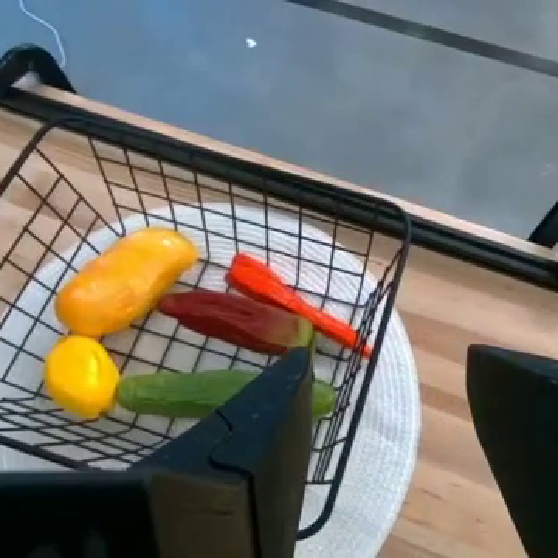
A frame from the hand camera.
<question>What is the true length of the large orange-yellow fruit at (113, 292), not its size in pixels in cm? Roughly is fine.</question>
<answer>11 centimeters</answer>
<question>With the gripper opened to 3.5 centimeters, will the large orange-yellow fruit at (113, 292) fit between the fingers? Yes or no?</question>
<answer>no</answer>
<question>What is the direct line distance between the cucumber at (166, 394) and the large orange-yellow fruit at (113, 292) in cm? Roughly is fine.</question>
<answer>9 centimeters</answer>
